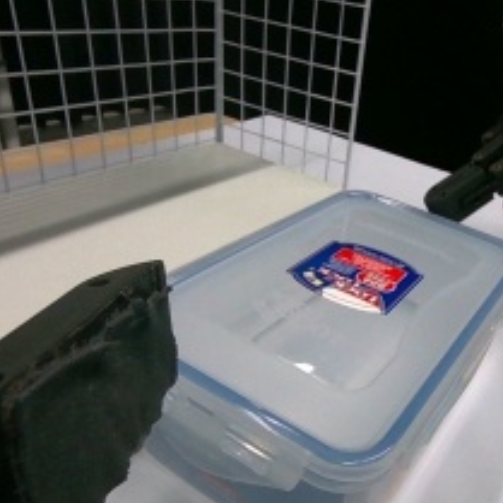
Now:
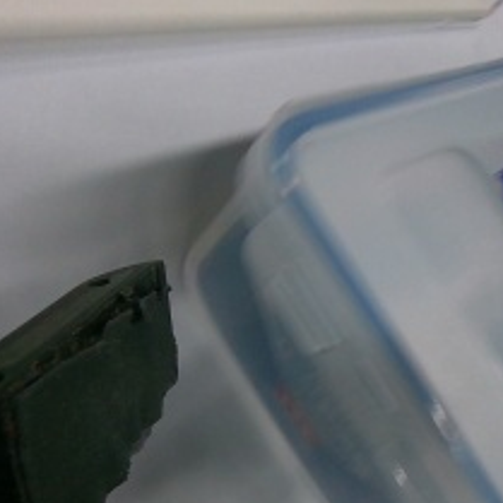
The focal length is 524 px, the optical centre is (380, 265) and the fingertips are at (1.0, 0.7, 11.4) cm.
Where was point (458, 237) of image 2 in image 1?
[255, 311]
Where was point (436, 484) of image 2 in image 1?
[266, 450]
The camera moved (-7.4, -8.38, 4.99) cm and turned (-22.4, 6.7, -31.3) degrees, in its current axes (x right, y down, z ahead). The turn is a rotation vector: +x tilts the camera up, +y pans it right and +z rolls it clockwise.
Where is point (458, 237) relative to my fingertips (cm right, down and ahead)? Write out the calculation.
In image 1: (255, 311)
Lens distortion: small
Without the rotation = (255, 311) rotated by (22.4, -6.7, 31.3) degrees = (232, 9)
Disparity in y = 9 - 237 = -228 px
Pixels from centre = 9 - 265 = -256 px
Depth = (focal length * move down - pixels from centre * move ahead) / disparity = (524 * (-8.38) - (-256) * 4.99) / (-228) = (-4391.12 - (-1277.44)) / (-228) = -3113.68 / (-228) = 13.7 cm
Right of the camera = (x - centre x) * depth / focal length = (458 - 380) * 13.7 / 524 = 2.0 cm
Down from the camera = (y - centre y) * depth / focal length = (237 - 265) * 13.7 / 524 = -0.7 cm
Offset = (right, down, depth) - fingertips = (2.0, -0.7, 13.7) - (1.0, 0.7, 11.4) = (1.0, -1.4, 2.3) cm
Is that point where the fingertips would close? no
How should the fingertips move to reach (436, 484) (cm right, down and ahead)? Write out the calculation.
In image 1: (266, 450)
Lens distortion: small
Without the rotation = (266, 450) rotated by (22.4, -6.7, 31.3) degrees = (181, 148)
Disparity in y = 148 - 484 = -336 px
Pixels from centre = 148 - 265 = -117 px
Depth = (focal length * move down - pixels from centre * move ahead) / disparity = (524 * (-8.38) - (-117) * 4.99) / (-336) = (-4391.12 - (-583.83)) / (-336) = -3807.29 / (-336) = 11.3 cm
Right of the camera = (x - centre x) * depth / focal length = (436 - 380) * 11.3 / 524 = 1.2 cm
Down from the camera = (y - centre y) * depth / focal length = (484 - 265) * 11.3 / 524 = 4.7 cm
Offset = (right, down, depth) - fingertips = (1.2, 4.7, 11.3) - (1.0, 0.7, 11.4) = (0.2, 4.0, -0.1) cm
Is that point where the fingertips would close? no
